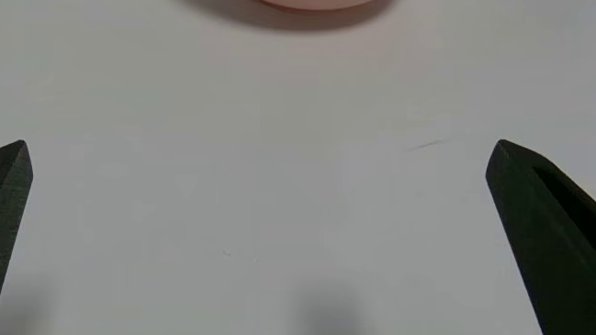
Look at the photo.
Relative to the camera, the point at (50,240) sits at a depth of 21.3 cm.
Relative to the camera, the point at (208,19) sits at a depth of 33.1 cm.
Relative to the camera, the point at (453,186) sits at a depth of 25.8 cm.
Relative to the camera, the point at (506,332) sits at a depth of 21.1 cm.
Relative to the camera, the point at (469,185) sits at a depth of 25.9 cm.
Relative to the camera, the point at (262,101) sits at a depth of 28.5 cm.
